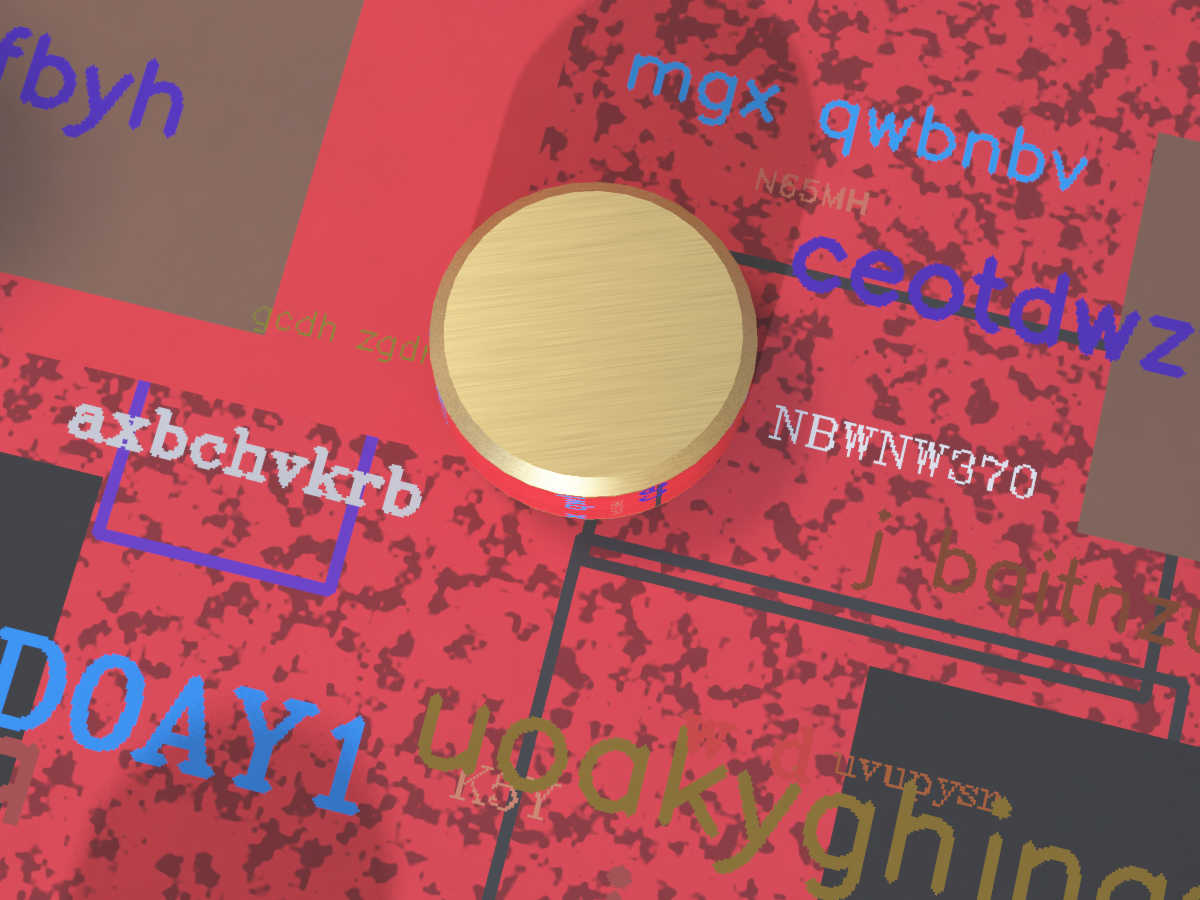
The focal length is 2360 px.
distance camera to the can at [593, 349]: 60.5 centimetres
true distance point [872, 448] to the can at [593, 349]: 8.5 centimetres
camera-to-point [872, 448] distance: 63.5 centimetres
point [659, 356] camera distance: 60.5 centimetres
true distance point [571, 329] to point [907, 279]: 10.1 centimetres
